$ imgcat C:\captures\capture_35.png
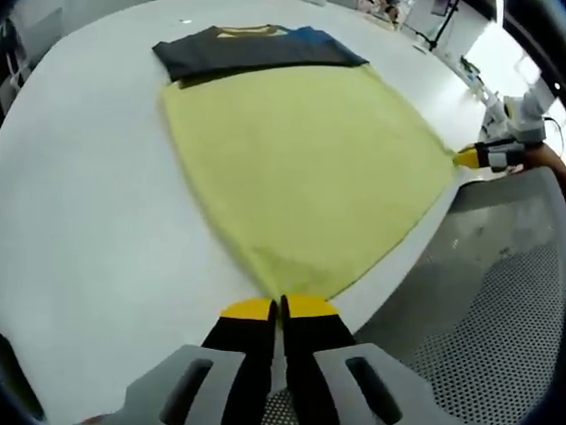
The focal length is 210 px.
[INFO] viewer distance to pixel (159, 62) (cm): 20.0
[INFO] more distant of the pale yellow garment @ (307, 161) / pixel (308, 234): pale yellow garment @ (307, 161)
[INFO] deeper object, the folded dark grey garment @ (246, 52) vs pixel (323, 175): folded dark grey garment @ (246, 52)
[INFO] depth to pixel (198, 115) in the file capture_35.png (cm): 16.7
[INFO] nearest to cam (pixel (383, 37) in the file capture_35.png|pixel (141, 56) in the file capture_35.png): pixel (141, 56) in the file capture_35.png
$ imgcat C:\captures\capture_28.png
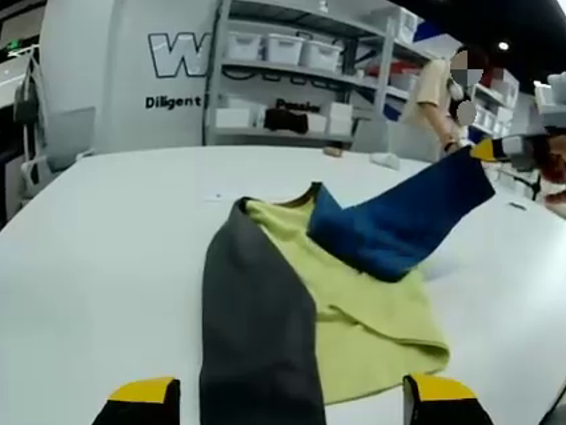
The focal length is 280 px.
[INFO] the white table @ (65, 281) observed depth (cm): 26.4
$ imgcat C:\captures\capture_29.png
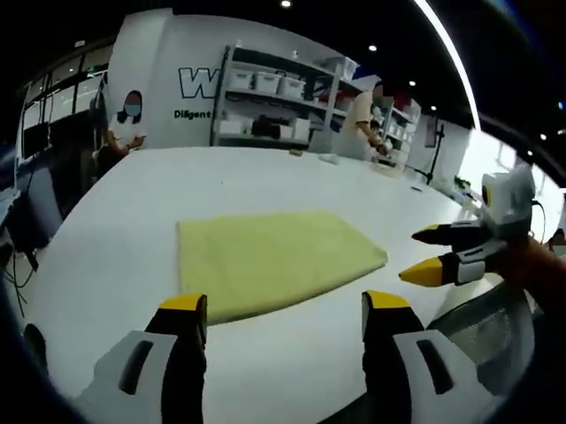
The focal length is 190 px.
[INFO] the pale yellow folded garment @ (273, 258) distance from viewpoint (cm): 29.8
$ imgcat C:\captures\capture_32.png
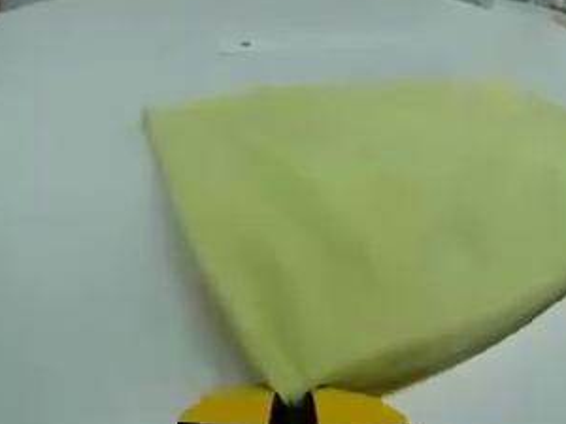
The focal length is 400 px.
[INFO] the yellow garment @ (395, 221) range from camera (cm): 17.4
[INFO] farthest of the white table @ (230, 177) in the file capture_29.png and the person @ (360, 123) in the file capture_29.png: person
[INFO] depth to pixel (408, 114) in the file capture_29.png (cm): 352.3
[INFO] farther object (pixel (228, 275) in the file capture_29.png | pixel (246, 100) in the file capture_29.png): pixel (246, 100) in the file capture_29.png
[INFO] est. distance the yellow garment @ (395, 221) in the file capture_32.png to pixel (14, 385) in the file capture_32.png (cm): 17.4
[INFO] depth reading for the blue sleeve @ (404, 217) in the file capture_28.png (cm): 36.2
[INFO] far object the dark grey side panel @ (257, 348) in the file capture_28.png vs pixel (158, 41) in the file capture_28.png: pixel (158, 41) in the file capture_28.png
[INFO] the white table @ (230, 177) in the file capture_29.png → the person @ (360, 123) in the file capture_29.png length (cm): 135.7
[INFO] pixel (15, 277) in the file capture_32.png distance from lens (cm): 15.3
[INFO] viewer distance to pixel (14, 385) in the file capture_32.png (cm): 11.5
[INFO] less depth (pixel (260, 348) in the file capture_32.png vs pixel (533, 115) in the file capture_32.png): pixel (260, 348) in the file capture_32.png
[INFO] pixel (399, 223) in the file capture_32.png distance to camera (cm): 17.3
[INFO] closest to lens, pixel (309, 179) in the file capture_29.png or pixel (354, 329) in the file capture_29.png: pixel (354, 329) in the file capture_29.png
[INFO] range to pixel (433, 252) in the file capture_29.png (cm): 39.8
